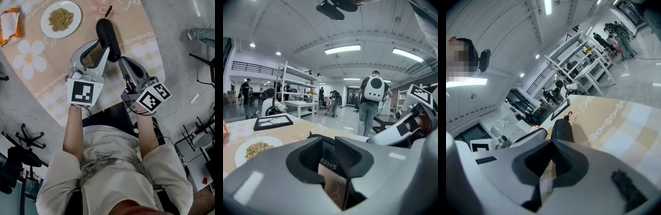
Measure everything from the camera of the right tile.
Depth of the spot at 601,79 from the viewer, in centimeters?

173.8 cm.

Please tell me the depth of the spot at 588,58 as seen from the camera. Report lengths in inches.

77.7 in.

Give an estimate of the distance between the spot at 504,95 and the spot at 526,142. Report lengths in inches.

132.5 in.

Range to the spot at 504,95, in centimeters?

254.2 cm.

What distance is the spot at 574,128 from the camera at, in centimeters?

21.1 cm.

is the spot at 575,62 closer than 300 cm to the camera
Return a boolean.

True

